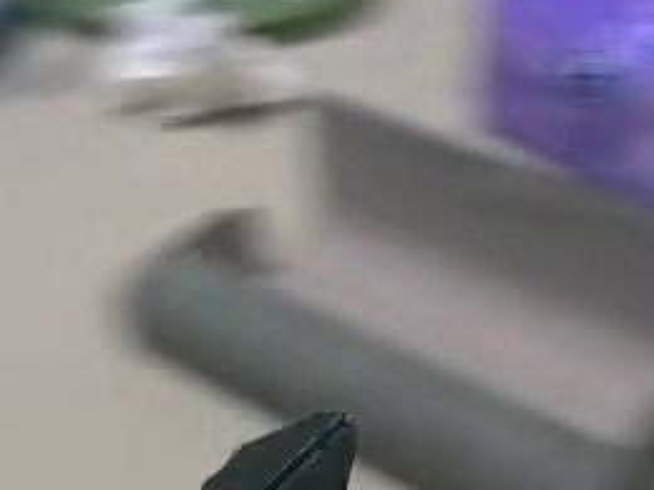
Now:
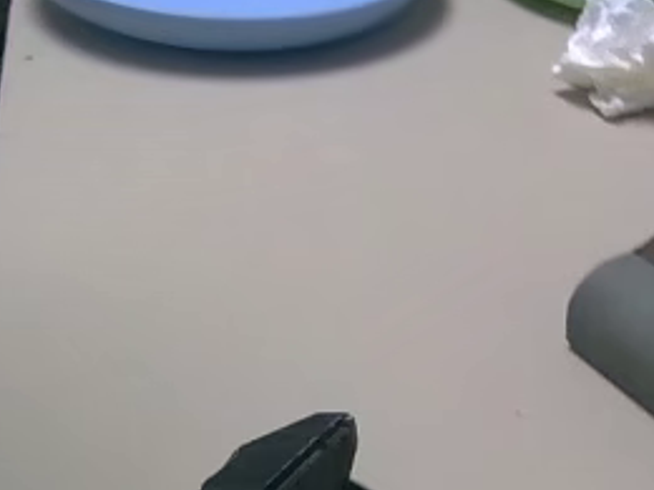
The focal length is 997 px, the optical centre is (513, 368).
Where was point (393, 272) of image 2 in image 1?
out of view
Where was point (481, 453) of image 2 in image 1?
[49, 467]
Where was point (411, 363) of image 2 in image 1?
out of view
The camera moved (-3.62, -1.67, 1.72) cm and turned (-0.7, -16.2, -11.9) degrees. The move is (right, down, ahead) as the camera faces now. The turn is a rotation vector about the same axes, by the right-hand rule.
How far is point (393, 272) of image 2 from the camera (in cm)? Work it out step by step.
Same point in image 1: out of view, so can't triangulate
Depth: about 30.3 cm
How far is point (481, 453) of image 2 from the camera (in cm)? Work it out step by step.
Same point in image 1: (49, 467)
Lens distortion: small
Without the rotation = (49, 467) rotated by (0.7, 16.2, 11.9) degrees = (350, 385)
Disparity in x = 350 - 481 = -131 px
Pixels from centre = 350 - 513 = -163 px
Depth = (focal length * move right - pixels from centre * move ahead) / disparity = (997 * (-3.62) - (-163) * 1.72) / (-131) = (-3609.14 - (-280.36)) / (-131) = -3328.78 / (-131) = 25.4 cm
